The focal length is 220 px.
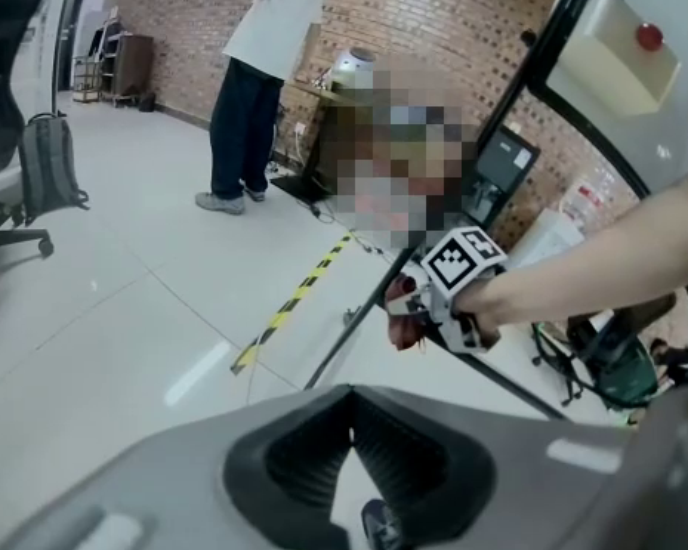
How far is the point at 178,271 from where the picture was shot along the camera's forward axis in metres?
0.710

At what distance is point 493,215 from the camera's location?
1174mm

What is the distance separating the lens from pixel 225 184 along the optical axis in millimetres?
967

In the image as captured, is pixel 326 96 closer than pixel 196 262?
No

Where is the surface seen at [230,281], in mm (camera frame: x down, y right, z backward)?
(24, -425, -779)

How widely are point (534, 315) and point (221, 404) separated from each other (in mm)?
668

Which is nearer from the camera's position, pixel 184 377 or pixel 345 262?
pixel 184 377

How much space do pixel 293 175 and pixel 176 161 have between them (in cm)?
93.0

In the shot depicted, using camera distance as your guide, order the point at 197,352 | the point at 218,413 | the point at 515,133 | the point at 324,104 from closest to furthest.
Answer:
the point at 218,413 → the point at 197,352 → the point at 515,133 → the point at 324,104

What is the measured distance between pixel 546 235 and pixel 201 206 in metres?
2.013

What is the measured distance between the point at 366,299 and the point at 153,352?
83.1cm

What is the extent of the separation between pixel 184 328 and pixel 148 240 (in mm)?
472

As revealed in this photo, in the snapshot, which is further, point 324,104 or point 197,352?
point 324,104

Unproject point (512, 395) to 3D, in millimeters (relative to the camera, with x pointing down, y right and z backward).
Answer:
(619, 872, -907)

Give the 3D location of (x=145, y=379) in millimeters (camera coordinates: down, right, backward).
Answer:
(269, -513, -431)

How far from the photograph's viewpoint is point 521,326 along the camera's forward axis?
1.487 meters

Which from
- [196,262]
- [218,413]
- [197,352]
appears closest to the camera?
[218,413]

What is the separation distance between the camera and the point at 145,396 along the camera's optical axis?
1.323ft

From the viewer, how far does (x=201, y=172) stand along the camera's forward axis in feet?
4.266

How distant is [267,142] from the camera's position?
42.12 inches

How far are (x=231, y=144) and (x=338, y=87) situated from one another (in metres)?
0.852

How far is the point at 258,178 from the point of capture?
3.913 ft

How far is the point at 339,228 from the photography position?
4.694ft
